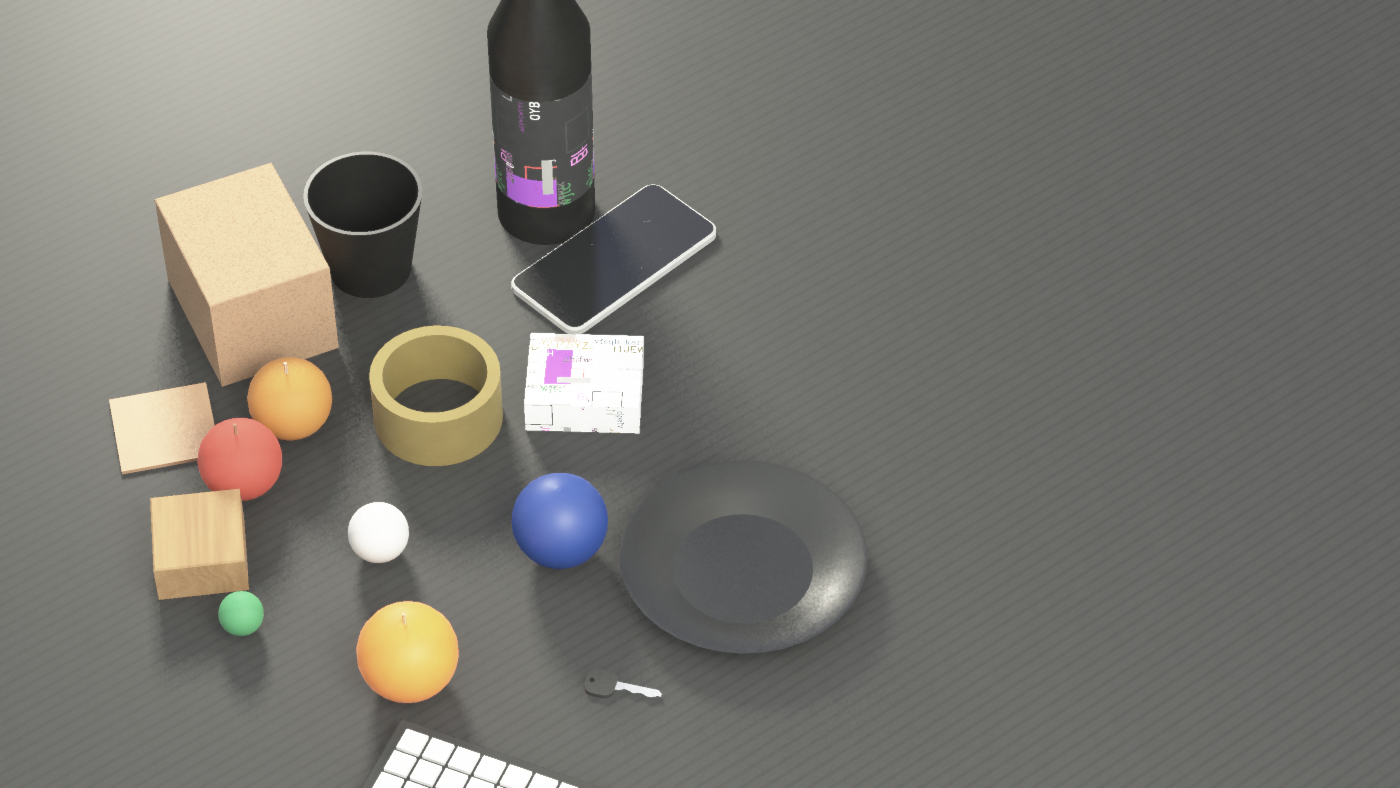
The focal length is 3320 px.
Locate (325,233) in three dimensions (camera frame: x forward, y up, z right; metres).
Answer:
(2.460, 0.119, -0.277)

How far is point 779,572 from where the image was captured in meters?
2.335

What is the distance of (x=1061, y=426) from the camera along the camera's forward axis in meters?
2.433

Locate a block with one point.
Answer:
(199, 544)

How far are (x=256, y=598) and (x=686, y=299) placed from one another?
1.405ft

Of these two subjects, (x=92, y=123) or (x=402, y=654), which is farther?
(x=92, y=123)

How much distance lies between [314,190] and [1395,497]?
32.59 inches

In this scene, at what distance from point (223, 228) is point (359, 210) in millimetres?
131

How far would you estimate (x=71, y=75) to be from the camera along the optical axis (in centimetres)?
268.0

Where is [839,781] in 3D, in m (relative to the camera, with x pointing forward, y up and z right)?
(2.221, -0.259, 0.093)

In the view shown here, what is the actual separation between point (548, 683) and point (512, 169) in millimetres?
435

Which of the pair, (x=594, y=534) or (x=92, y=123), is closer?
(x=594, y=534)

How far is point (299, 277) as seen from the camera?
2410mm

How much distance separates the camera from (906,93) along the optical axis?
8.758 feet

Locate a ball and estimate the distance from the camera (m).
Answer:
(241, 613), 2.279 m

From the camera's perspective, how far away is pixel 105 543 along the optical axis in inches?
92.74

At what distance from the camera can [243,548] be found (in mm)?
2310

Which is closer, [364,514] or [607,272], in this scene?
[364,514]

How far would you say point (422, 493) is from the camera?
94.00 inches
